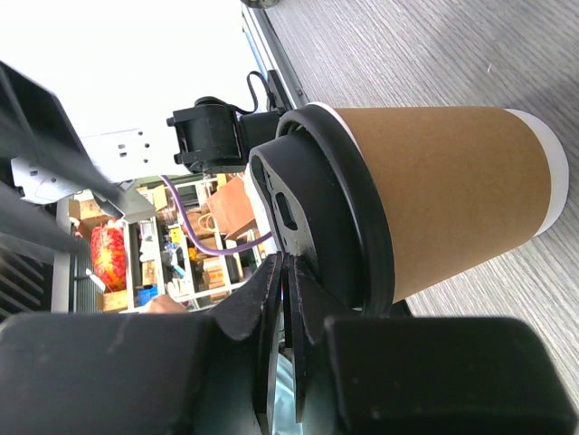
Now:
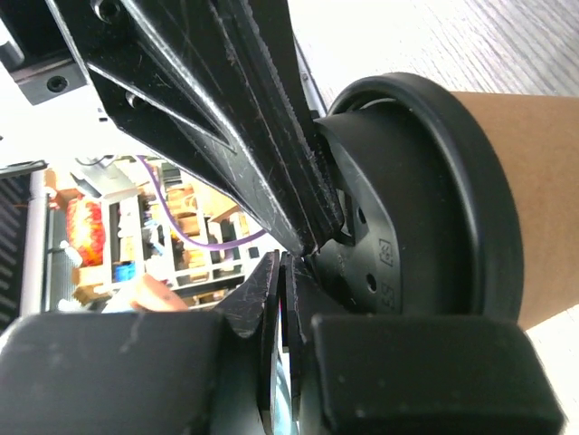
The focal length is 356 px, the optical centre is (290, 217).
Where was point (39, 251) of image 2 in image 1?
[65, 279]
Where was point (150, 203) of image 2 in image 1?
[169, 227]
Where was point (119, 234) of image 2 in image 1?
[141, 258]
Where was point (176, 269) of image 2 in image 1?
[196, 290]
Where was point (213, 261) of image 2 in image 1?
[232, 281]
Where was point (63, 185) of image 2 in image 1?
[87, 214]
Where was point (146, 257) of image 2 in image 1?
[166, 280]
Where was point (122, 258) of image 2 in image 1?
[144, 282]
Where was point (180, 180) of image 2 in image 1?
[197, 203]
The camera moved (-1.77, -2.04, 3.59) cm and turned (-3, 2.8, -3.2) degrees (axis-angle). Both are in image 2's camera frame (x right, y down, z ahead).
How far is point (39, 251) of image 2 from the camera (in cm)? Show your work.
Same point in image 1: (65, 279)
Lens distortion: small
Corrected for the turn = (65, 279) rotated by (3, -2.8, 3.2) degrees = (39, 248)
Parallax in y = 248 - 251 = -3 px, too small to triangulate
Depth by eye ≈ 354.2 cm
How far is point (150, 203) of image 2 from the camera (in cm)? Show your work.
Same point in image 1: (169, 227)
Lens distortion: small
Corrected for the turn = (169, 227) rotated by (3, -2.8, 3.2) degrees = (149, 201)
Parallax in y = 201 - 203 = -2 px, too small to triangulate
Depth by eye ≈ 395.2 cm
